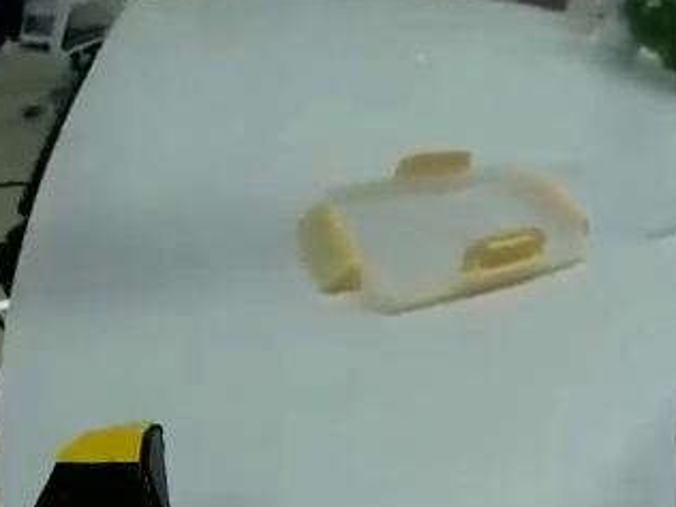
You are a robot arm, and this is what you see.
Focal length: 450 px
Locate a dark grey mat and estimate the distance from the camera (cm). The camera can't see the dark grey mat from here.
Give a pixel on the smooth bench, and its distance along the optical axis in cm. (373,428), 20 cm
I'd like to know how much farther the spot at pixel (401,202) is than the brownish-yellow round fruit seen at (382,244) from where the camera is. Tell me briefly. There isn't a brownish-yellow round fruit in this view.
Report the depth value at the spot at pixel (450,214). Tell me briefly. The depth of the spot at pixel (450,214) is 32 cm.
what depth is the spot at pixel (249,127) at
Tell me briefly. The spot at pixel (249,127) has a depth from the camera of 40 cm.
